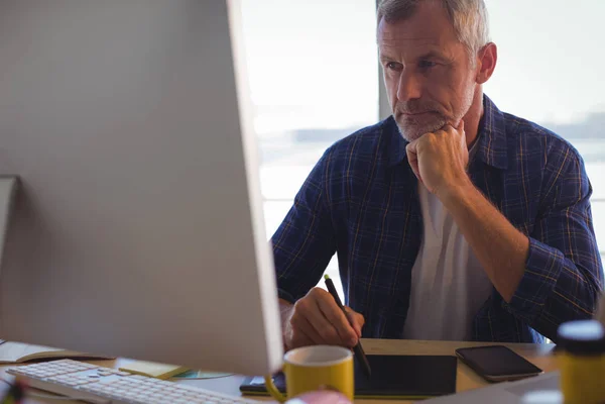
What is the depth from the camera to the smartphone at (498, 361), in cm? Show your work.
Edge pixels: (455, 350), (542, 371)
Real size across the view: about 14.4 cm
Size in the image = sqrt((542 - 455)^2 + (371 - 350)^2) = 89 px
Focal length: about 610 px
Depth = focal length * real size / size in the image = 610 * 14.4 / 89 = 98.7 cm
